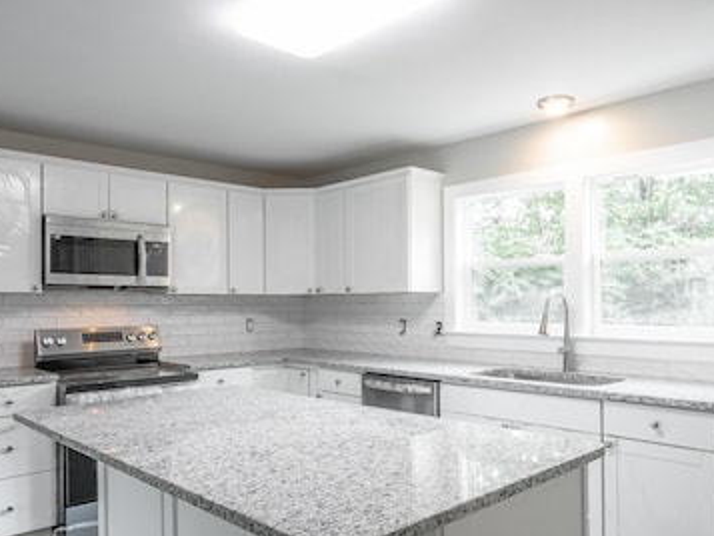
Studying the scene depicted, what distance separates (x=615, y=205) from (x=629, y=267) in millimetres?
353

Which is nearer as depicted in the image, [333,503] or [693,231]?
[333,503]

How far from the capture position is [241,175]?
17.0 feet

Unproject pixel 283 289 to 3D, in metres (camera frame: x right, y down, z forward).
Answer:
(-0.56, 0.17, 4.90)

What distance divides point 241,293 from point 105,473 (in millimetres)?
2460

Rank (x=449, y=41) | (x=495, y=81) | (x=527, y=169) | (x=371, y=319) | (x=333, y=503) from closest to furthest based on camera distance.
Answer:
(x=333, y=503), (x=449, y=41), (x=495, y=81), (x=527, y=169), (x=371, y=319)

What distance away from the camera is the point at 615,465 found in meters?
2.74

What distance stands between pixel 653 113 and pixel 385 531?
294 centimetres

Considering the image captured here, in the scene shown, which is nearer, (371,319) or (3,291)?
(3,291)

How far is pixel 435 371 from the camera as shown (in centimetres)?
366

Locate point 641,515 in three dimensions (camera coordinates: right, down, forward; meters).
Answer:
(1.21, 1.05, 2.67)

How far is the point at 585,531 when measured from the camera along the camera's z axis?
1.69 metres

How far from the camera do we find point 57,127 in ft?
12.8

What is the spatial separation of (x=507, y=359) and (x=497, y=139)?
1.38 metres

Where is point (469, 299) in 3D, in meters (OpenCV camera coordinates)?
(0.75, 0.21, 4.30)

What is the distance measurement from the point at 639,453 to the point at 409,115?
2.14m

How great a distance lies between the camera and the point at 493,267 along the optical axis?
163 inches

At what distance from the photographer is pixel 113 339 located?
13.8 feet

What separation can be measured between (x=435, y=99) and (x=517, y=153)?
2.66 feet

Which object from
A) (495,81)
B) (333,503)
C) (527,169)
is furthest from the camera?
(527,169)

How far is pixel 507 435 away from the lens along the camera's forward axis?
189cm

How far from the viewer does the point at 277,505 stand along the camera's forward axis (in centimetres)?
125
